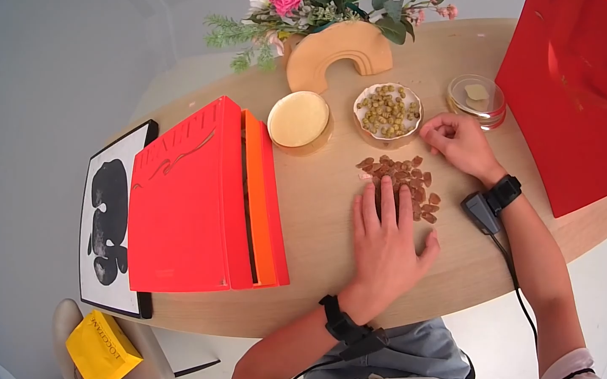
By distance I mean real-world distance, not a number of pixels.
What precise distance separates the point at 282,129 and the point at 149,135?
1.286 feet

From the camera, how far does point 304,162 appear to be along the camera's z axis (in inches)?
18.08

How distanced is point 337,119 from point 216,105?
0.222 meters

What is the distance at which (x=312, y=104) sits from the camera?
443 millimetres

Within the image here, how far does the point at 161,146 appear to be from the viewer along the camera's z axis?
42.9cm

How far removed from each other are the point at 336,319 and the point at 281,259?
0.134 m

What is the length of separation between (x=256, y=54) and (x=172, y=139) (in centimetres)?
20.9

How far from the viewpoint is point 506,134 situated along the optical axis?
36.8cm

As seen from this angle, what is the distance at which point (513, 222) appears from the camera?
27.8 cm

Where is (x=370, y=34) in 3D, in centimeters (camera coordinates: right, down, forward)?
(10.7, -26.1, 37.0)

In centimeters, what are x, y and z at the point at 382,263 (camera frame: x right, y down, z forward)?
(10.4, 10.1, 32.9)

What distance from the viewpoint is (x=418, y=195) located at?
0.380 meters

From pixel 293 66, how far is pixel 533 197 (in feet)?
1.556

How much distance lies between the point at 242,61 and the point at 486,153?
39.9 cm

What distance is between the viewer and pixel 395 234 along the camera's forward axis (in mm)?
342

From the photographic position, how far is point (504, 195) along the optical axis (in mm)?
281

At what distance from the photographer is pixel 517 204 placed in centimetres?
27.2

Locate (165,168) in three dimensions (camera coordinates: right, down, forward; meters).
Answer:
(-0.240, -0.032, 0.405)

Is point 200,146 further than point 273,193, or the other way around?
point 273,193
